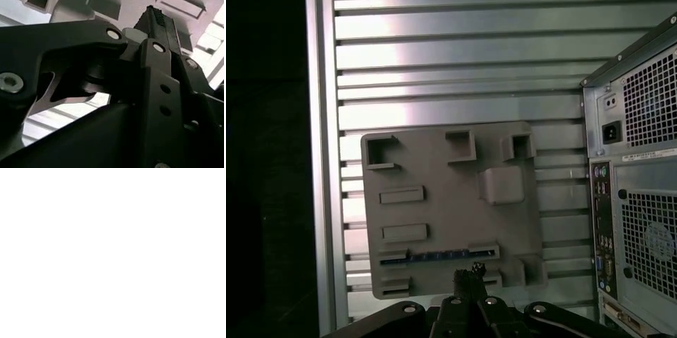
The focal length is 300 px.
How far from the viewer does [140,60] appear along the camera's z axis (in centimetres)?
11.4

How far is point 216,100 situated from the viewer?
0.328 ft

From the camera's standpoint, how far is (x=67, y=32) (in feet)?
0.35

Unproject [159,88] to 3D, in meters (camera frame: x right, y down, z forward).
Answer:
(0.015, 0.001, 0.094)

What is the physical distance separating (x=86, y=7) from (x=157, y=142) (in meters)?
0.17

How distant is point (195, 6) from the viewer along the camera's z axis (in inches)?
13.07

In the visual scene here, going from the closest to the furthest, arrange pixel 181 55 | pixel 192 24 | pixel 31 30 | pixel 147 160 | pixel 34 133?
pixel 147 160 → pixel 31 30 → pixel 181 55 → pixel 192 24 → pixel 34 133

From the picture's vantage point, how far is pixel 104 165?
2.78 inches

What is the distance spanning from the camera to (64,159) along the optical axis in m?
0.07

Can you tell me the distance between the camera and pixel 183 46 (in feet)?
1.11

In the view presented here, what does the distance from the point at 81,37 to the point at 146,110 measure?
0.04 m

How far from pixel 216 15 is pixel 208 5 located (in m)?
0.02

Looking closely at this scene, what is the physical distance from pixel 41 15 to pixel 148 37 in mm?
270

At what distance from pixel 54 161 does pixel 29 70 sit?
2.8cm

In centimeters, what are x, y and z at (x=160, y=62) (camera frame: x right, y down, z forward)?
(1.8, -0.8, 11.2)

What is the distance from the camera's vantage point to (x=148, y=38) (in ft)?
0.41

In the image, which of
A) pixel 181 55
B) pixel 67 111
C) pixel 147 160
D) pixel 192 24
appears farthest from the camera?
pixel 67 111

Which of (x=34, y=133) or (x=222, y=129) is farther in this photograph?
(x=34, y=133)

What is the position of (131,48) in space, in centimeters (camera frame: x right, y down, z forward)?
(0.8, -1.5, 12.5)

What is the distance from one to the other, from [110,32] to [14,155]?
6.8 centimetres

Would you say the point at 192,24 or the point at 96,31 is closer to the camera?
the point at 96,31

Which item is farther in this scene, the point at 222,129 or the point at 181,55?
the point at 181,55

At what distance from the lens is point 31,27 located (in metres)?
0.10
